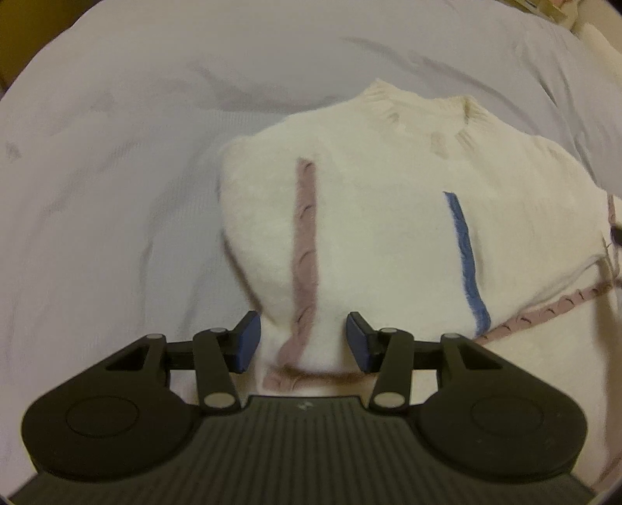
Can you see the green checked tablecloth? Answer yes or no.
No.
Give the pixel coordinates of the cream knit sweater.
x=388, y=217
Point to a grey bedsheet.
x=116, y=175
